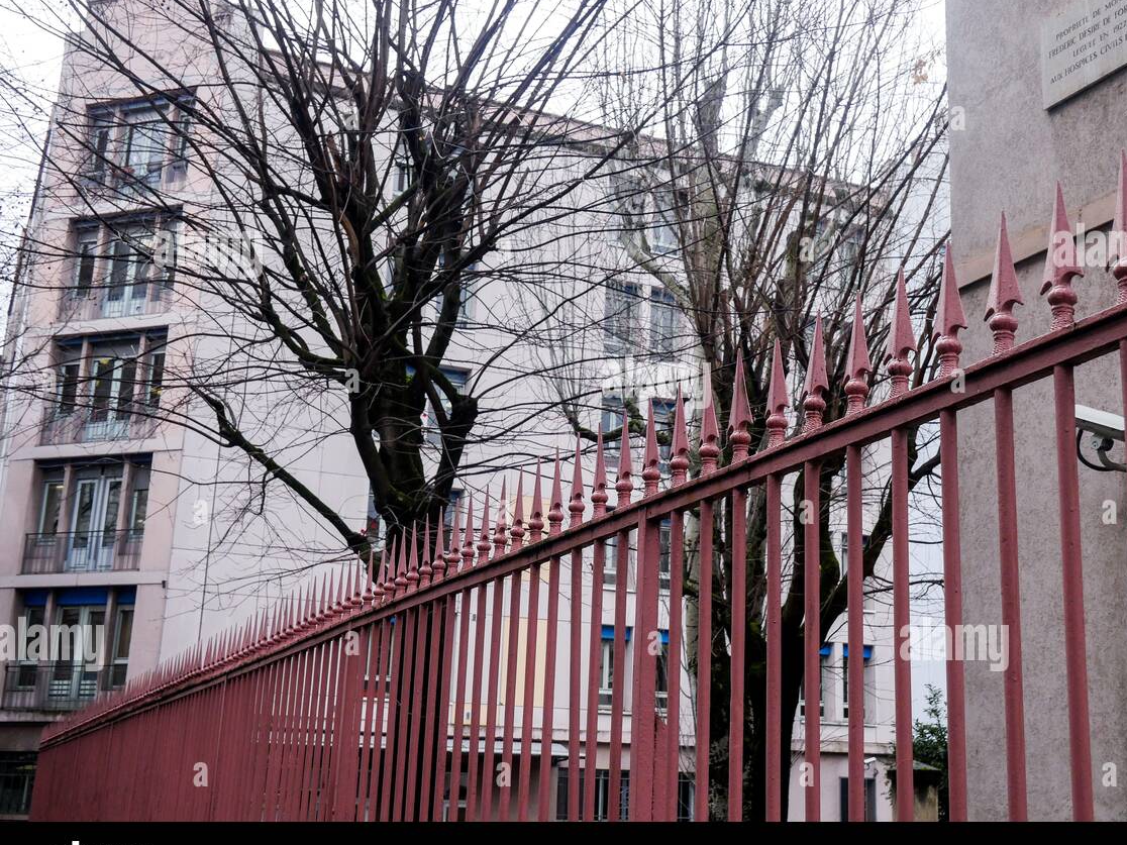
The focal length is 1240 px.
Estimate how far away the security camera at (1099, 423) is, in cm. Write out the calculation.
Edges: (1074, 416), (1124, 430)
Actual span: about 26.9 cm
Span in pixels = sqrt((1124 - 1074)^2 + (430 - 416)^2) = 52 px
Distance from the camera = focal length * actual span / span in pixels = 1240 * 26.9 / 52 = 641.5 cm
